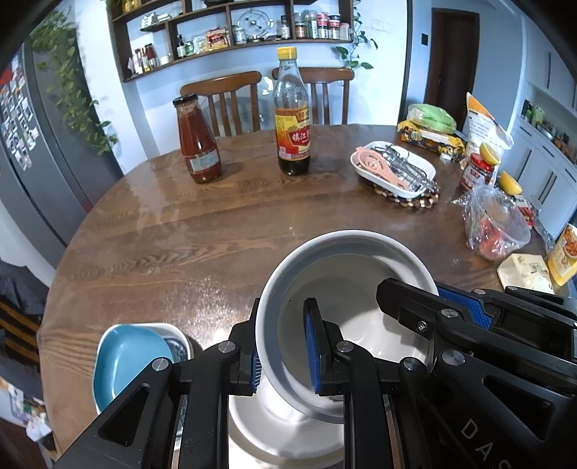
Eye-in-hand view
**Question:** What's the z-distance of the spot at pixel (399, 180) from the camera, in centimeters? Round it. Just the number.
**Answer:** 33

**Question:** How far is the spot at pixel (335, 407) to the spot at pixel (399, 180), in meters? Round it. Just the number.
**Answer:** 0.36

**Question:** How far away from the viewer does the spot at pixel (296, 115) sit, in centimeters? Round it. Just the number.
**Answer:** 31

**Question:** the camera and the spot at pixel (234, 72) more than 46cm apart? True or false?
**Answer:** true

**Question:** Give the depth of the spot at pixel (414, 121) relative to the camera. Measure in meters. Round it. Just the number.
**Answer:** 0.49

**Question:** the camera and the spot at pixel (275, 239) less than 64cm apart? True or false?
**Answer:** true

